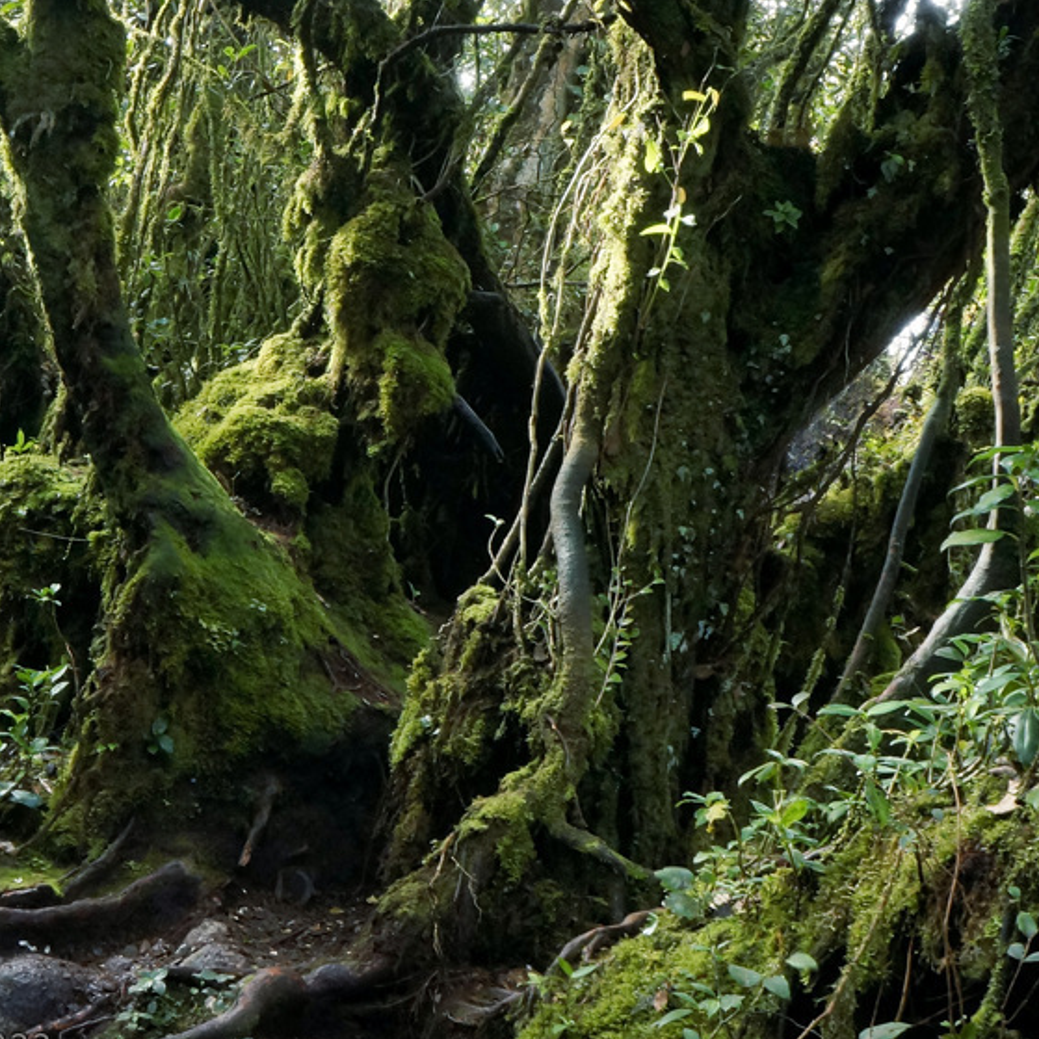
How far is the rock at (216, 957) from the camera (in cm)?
403.5
